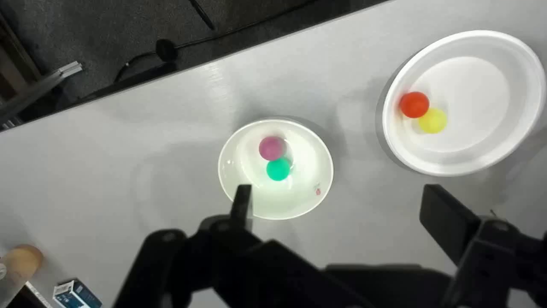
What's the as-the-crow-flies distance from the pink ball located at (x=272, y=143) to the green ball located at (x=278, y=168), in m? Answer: 0.04m.
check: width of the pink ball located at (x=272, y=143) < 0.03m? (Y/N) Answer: N.
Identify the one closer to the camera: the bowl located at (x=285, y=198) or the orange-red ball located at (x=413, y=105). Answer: The orange-red ball.
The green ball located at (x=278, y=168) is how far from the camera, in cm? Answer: 52cm.
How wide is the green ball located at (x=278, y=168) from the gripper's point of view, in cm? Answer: 4cm.
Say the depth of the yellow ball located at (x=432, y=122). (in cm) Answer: 48cm.
